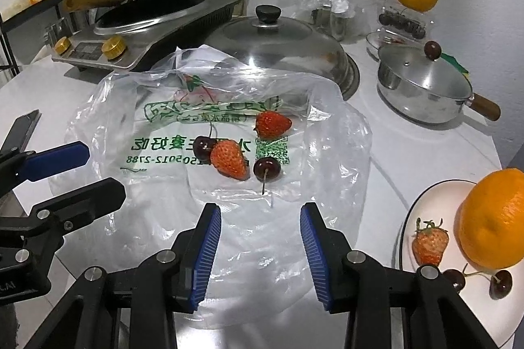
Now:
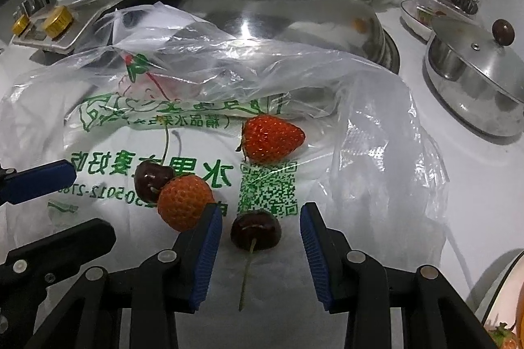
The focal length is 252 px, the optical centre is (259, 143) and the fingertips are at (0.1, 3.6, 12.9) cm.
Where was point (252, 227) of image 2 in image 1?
[265, 163]
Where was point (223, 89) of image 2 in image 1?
[245, 95]
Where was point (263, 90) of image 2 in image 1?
[267, 95]
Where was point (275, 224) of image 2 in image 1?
[278, 164]
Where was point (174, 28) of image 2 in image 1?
[215, 61]
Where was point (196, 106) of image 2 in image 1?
[227, 107]
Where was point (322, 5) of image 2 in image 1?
[304, 44]
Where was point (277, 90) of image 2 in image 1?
[274, 94]
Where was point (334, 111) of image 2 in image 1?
[307, 107]
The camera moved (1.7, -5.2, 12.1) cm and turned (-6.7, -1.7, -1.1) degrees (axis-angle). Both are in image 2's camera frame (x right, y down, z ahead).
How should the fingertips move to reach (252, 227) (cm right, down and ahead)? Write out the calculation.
Same point in image 1: (265, 163)
Lens distortion: small
With the camera's turn undone = (265, 163) rotated by (6.7, 1.7, 1.1) degrees = (272, 134)
Disparity in y = 134 - 227 = -93 px
Pixels from centre = 134 - 143 = -9 px
Depth = (focal length * move down - pixels from centre * move ahead) / disparity = (252 * (-5.2) - (-9) * 12.1) / (-93) = (-1310.4 - (-108.9)) / (-93) = -1201.5 / (-93) = 12.9 cm
Right of the camera ~ -0.4 cm
Down from the camera ~ 4.5 cm
From the fingertips = (right, down, depth) - fingertips = (-0.4, 4.5, 12.9) - (0.1, 3.6, 12.9) = (-0.5, 0.9, 0.0) cm
If I closed now, would that point be between the fingertips? yes
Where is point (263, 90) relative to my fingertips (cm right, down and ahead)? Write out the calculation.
Same point in image 1: (267, 95)
Lens distortion: small
With the camera's turn undone = (267, 95) rotated by (6.7, 1.7, 1.1) degrees = (276, 64)
Disparity in y = 64 - 90 = -26 px
Pixels from centre = 64 - 143 = -79 px
Depth = (focal length * move down - pixels from centre * move ahead) / disparity = (252 * (-5.2) - (-79) * 12.1) / (-26) = (-1310.4 - (-955.9)) / (-26) = -354.5 / (-26) = 13.6 cm
Right of the camera = (x - centre x) * depth / focal length = (263 - 259) * 13.6 / 252 = 0.2 cm
Down from the camera = (y - centre y) * depth / focal length = (90 - 143) * 13.6 / 252 = -2.9 cm
From the fingertips = (right, down, depth) - fingertips = (0.2, -2.9, 13.6) - (0.1, 3.6, 12.9) = (0.1, -6.5, 0.7) cm
If I closed now, would that point be between the fingertips? no
